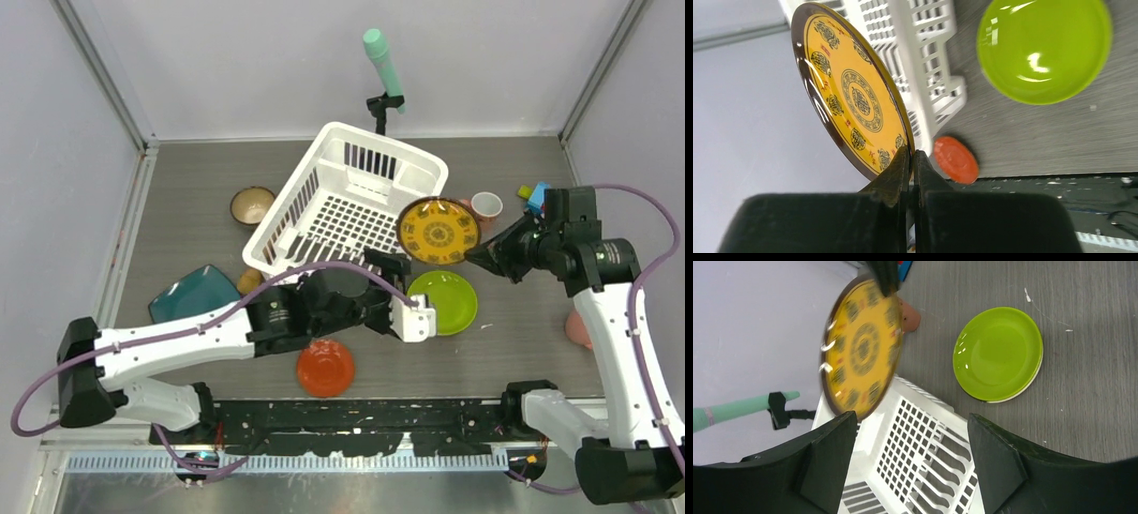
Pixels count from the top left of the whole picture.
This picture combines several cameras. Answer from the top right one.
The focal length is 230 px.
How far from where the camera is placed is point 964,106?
426 mm

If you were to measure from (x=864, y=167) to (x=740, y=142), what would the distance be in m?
0.744

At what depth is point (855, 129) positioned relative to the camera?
21.8 centimetres

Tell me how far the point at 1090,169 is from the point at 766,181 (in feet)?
2.902

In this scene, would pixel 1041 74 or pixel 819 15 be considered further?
pixel 1041 74

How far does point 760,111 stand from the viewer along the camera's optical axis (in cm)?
78.8

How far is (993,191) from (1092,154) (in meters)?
0.218

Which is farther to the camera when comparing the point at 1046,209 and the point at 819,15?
the point at 819,15

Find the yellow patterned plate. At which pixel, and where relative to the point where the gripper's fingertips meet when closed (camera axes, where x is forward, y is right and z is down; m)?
(850, 100), offset (0.045, -0.054, -0.040)

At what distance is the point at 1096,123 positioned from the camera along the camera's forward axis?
0.938 ft

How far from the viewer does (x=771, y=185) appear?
0.767 metres

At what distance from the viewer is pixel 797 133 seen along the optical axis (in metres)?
0.840

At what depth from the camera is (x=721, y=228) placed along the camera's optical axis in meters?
0.678

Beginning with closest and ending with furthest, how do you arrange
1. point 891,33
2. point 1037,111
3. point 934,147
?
point 1037,111 < point 891,33 < point 934,147

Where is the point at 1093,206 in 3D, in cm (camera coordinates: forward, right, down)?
(34.0, 26.8, 11.9)

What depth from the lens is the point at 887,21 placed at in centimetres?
43.9

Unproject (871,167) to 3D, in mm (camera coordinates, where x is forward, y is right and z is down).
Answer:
(216, -43, 38)

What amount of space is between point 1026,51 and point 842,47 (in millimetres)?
243
